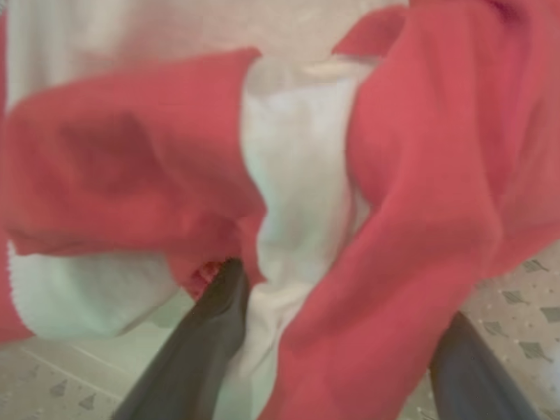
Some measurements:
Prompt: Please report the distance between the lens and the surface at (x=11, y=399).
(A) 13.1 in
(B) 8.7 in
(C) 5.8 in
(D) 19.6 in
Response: C

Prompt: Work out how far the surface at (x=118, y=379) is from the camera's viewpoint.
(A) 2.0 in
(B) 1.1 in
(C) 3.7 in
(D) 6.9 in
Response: D

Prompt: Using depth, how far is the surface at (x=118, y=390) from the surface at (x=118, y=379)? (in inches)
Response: 0.2 in

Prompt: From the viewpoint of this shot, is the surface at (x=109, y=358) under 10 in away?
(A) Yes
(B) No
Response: A

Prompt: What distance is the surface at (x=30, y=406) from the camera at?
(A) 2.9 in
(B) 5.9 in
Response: B

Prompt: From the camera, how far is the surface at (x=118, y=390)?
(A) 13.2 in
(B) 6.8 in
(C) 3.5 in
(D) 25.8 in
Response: B

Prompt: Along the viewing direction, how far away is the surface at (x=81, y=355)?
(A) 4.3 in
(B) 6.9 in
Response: B

